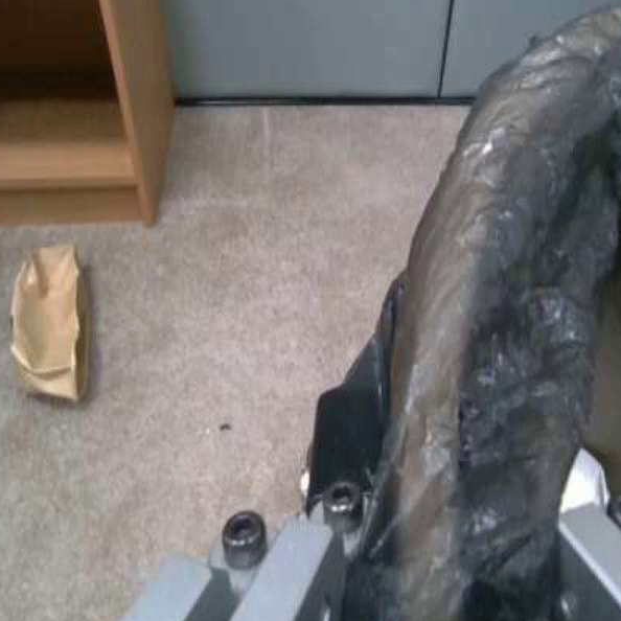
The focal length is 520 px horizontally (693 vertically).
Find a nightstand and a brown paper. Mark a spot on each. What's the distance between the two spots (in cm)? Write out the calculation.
Nightstand: at (14, 169), depth ≈ 81.3 cm
Brown paper: at (49, 321), depth ≈ 67.8 cm
Gap across the image ≈ 23.3 cm
Depth gap = 81.3 - 67.8 = 13.5 cm
Straight-line distance = sqrt(gap across the image^2 + depth gap^2) = sqrt(23.3^2 + 13.5^2) = 26.9 cm
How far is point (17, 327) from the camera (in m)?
0.660
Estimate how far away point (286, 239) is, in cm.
88.7
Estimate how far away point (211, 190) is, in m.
0.947
